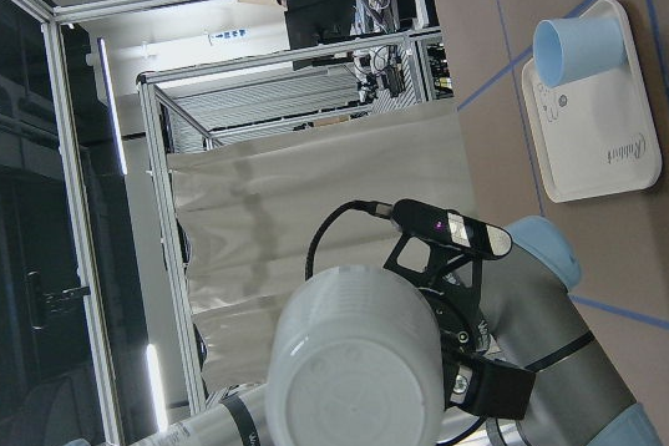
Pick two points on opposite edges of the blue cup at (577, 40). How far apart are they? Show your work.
Physical size ≈ 6.5 cm
Edges: (573, 18), (584, 77)
Size in the image = √((584 - 573)² + (77 - 18)²) = 60 px
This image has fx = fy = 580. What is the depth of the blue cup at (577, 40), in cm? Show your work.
Distance from the camera = focal length · physical size / size in the image = 580 · 6.5 / 60 = 62.8 cm
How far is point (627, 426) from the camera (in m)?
0.45
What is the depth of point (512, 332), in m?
0.50
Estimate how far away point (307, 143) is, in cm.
197.1
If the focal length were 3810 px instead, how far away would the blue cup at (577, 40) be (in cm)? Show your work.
Distance from the camera = focal length · physical size / size in the image = 3810 · 6.5 / 60 = 412.8 cm
